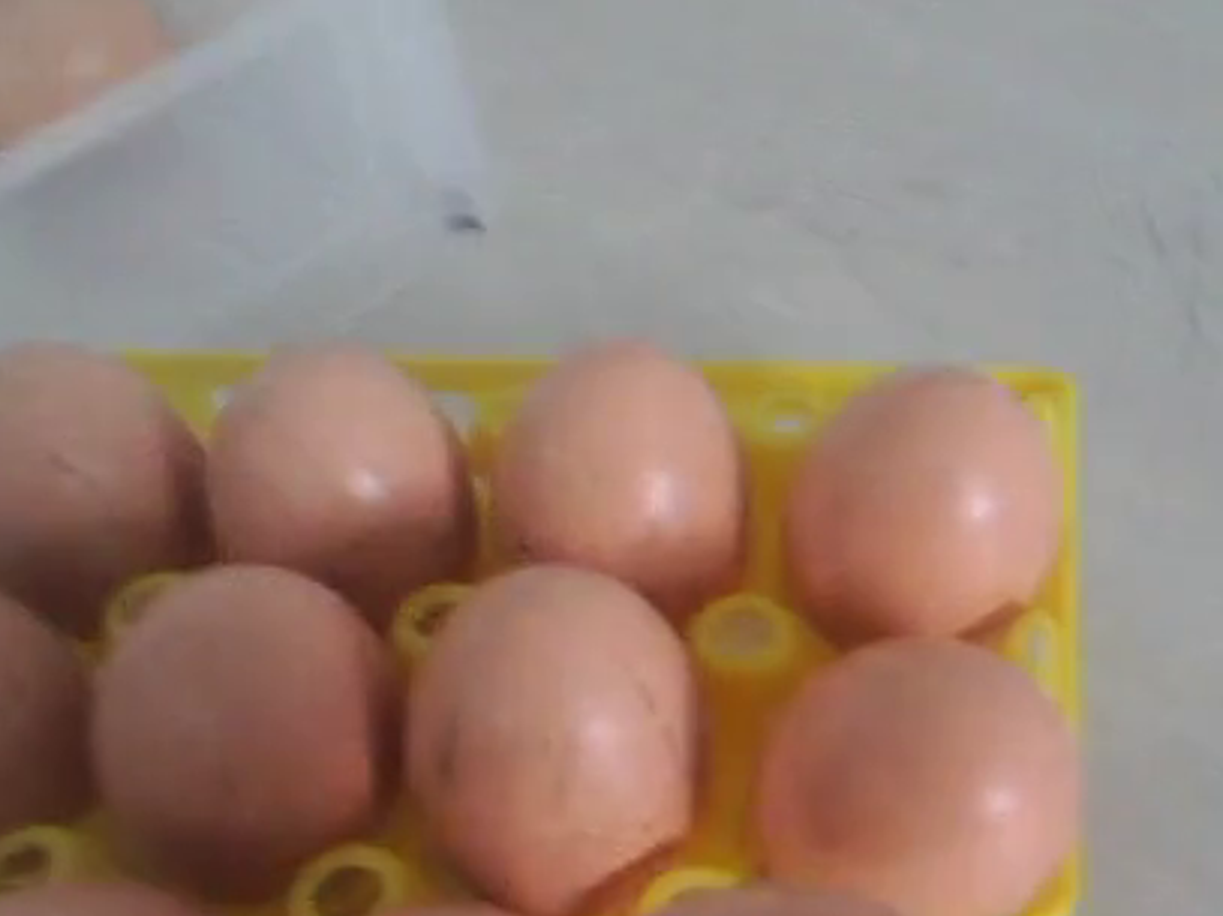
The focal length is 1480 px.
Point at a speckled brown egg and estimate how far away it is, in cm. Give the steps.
Pixel: (614, 476)
Opposite edges: (509, 426), (747, 511)
Size in pixels = sqrt((747 - 509)^2 + (511 - 426)^2) = 253 px
Real size: about 3.9 cm
Distance = focal length * real size / size in pixels = 1480 * 3.9 / 253 = 22.8 cm
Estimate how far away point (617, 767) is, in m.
0.19
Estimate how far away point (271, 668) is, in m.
0.20
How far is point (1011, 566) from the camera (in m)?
0.22
